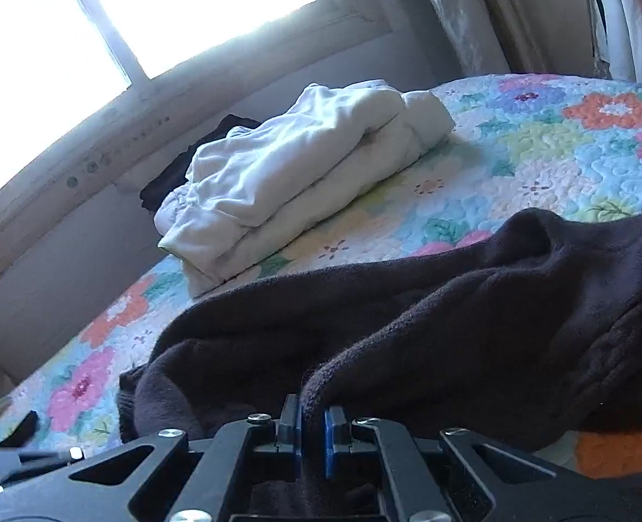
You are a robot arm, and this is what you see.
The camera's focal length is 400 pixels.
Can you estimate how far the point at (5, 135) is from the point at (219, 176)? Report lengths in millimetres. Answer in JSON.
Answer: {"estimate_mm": 790}
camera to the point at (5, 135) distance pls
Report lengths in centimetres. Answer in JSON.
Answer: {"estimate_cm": 83}
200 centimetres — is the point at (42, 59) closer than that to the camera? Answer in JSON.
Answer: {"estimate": true}
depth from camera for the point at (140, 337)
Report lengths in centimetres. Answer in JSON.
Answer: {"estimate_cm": 55}
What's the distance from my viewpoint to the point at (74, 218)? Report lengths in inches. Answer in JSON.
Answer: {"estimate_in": 38}
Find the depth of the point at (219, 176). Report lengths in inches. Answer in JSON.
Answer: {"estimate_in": 23}
